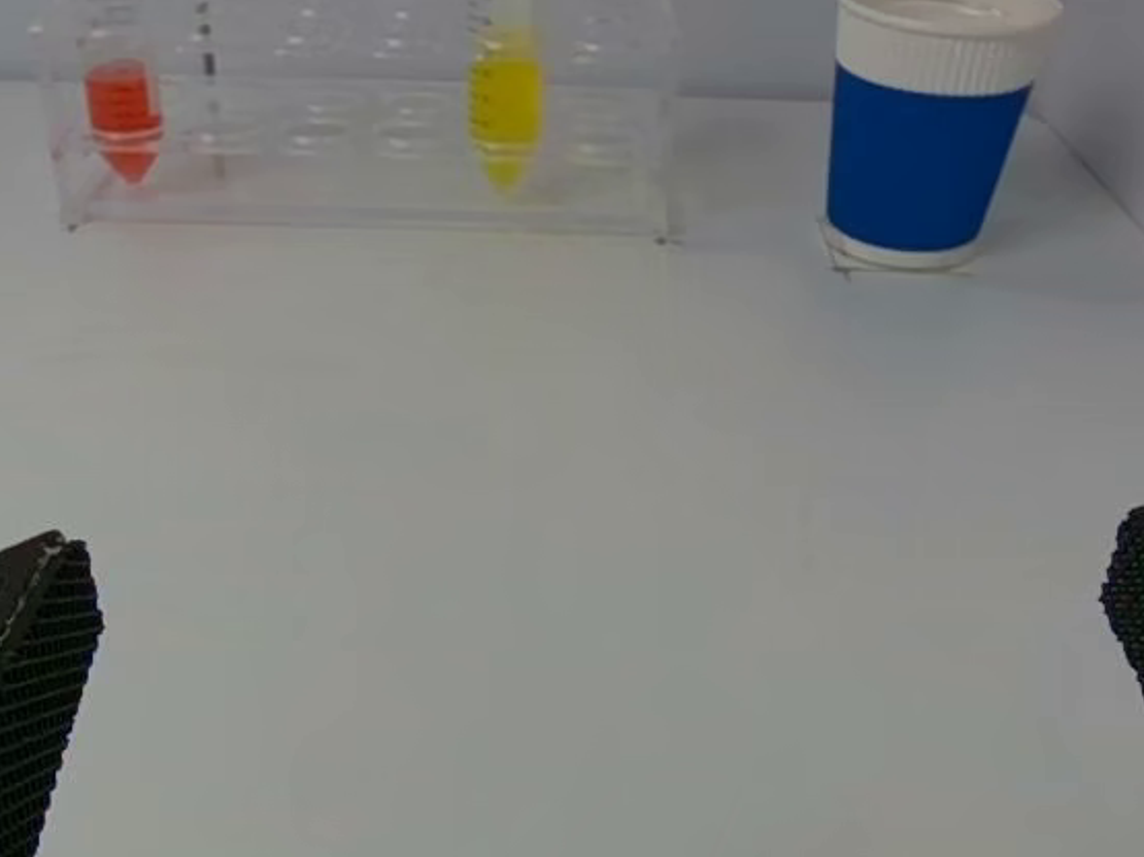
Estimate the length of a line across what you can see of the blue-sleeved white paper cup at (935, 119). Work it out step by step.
True span ≈ 6.3 cm
Edge pixels: (834, 113), (1017, 125)
Span in the image = sqrt((1017 - 834)^2 + (125 - 113)^2) = 183 px
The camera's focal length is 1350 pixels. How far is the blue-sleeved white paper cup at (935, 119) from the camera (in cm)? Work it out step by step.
Distance from the camera = focal length * true span / span in the image = 1350 * 6.3 / 183 = 46.5 cm
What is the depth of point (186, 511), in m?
0.371
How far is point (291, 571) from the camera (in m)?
0.350
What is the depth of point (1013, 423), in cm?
41.8
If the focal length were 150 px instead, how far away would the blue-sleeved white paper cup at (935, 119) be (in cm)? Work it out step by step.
Distance from the camera = focal length * true span / span in the image = 150 * 6.3 / 183 = 5.2 cm
